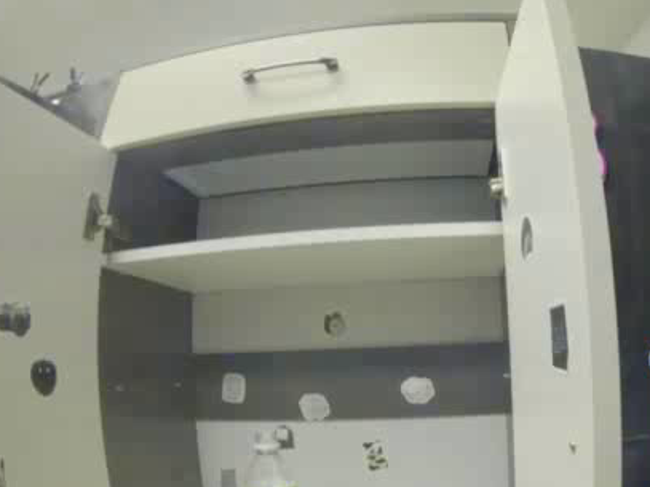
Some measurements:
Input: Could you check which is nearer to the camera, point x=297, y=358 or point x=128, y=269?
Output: Point x=128, y=269
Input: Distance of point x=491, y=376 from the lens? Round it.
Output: 71 cm
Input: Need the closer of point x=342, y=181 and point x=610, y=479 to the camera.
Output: Point x=610, y=479
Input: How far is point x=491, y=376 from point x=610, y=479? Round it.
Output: 55 cm
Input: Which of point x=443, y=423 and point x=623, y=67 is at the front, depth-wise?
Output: Point x=443, y=423
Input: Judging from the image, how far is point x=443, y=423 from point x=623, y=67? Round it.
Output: 88 cm
